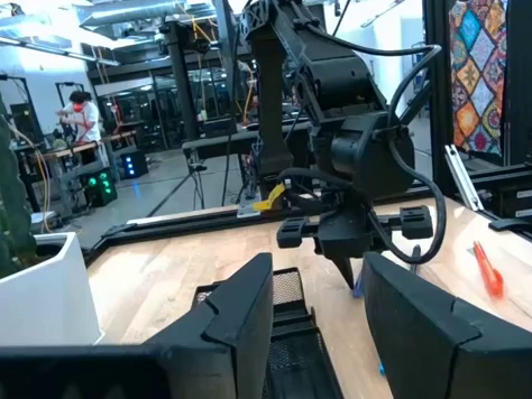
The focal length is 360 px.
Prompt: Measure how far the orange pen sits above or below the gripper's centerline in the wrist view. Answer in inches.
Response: down by 7.0 inches

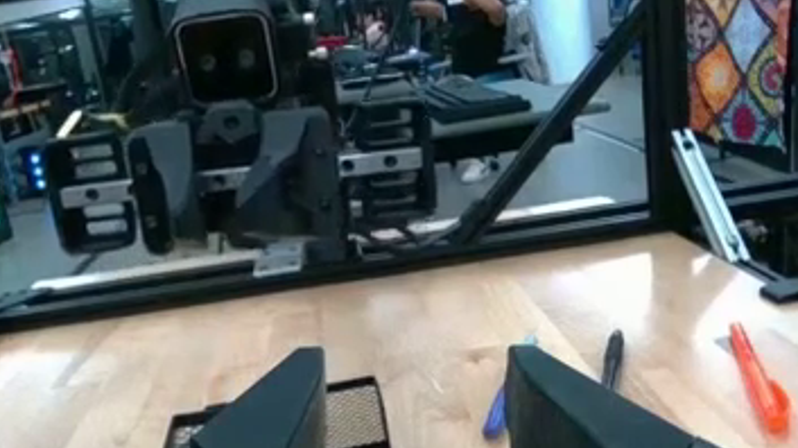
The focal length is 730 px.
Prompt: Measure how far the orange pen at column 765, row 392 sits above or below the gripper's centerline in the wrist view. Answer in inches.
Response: down by 6.9 inches

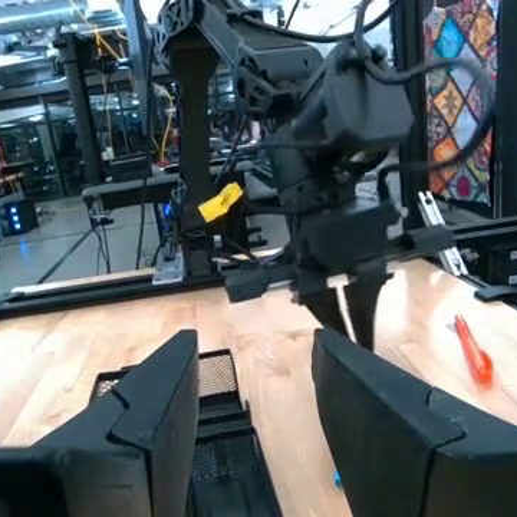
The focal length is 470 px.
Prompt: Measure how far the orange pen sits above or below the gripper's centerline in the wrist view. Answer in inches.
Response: down by 7.0 inches

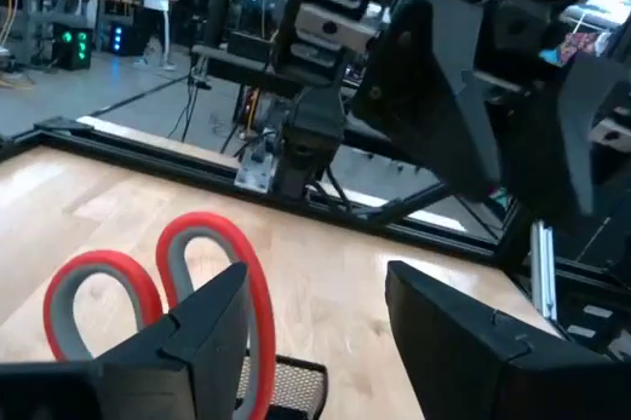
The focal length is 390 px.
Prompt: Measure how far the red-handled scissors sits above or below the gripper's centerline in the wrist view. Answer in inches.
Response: up by 0.3 inches

